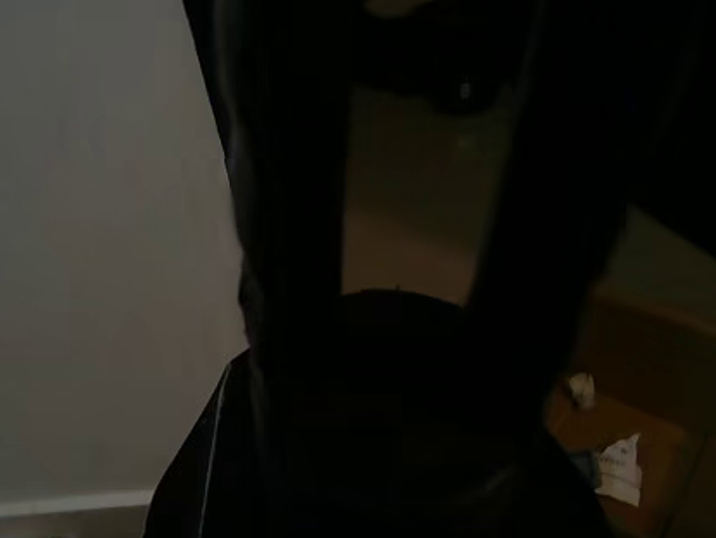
[request] Figure out whether the spot at pixel x=119, y=173 or the spot at pixel x=609, y=418 is nearer the camera.
A. the spot at pixel x=609, y=418
B. the spot at pixel x=119, y=173
[reply] B.
[request] So how far is the spot at pixel x=111, y=238 from the spot at pixel x=613, y=483?
A. 26.4 inches
B. 53.3 inches
[reply] A.
[request] What's the camera's distance to the spot at pixel x=145, y=326?
A. 26.6 inches
B. 46.7 inches
C. 15.2 inches
[reply] A.
